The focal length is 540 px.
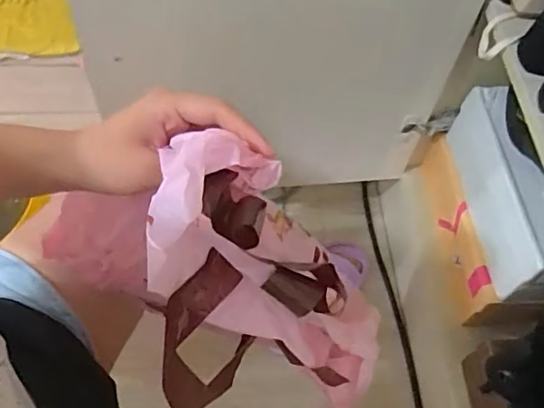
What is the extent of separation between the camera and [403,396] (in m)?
0.947

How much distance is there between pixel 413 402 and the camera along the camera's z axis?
935 mm

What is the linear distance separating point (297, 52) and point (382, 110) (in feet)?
0.548

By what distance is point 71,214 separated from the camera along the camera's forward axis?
0.453 metres

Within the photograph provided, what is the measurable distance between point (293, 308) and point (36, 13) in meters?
1.315

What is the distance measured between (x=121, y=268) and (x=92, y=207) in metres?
0.061

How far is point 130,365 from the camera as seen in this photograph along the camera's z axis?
88.9 centimetres

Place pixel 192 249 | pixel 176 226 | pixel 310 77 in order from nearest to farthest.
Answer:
1. pixel 176 226
2. pixel 192 249
3. pixel 310 77

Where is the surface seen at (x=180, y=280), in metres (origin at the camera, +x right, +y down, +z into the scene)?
(-0.058, 0.048, 0.337)

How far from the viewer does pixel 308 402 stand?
39.41 inches

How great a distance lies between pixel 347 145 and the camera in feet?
3.102

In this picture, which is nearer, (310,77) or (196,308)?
(196,308)

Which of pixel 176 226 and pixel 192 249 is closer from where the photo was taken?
pixel 176 226

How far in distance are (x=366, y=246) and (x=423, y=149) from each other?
0.222m

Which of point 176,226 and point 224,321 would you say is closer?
point 176,226

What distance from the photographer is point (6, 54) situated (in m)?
1.278

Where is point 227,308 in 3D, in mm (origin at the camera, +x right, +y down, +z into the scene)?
(-29, 67, 342)

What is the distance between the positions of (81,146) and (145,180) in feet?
0.159

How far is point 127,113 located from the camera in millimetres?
345

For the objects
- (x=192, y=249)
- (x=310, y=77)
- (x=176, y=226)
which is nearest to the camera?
(x=176, y=226)

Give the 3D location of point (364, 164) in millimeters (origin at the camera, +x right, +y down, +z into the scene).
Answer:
(157, -67, 956)

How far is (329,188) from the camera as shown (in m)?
1.116

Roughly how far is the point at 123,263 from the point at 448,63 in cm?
55.6
